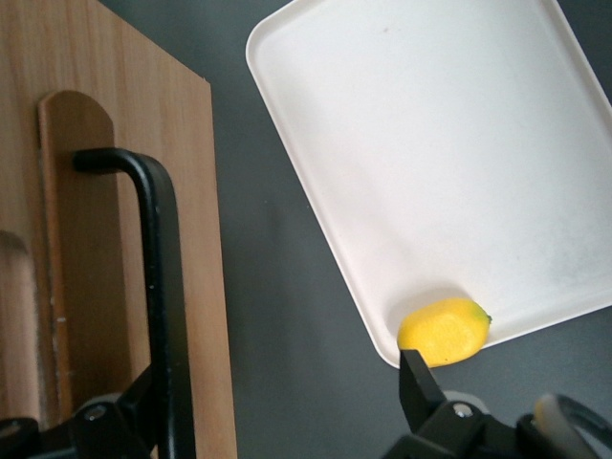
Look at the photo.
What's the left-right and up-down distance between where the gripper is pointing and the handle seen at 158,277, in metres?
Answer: left by 0.04, then up by 0.04
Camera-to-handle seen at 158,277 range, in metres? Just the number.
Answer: 0.11
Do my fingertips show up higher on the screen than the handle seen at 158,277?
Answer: no
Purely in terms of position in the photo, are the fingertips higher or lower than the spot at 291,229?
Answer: lower
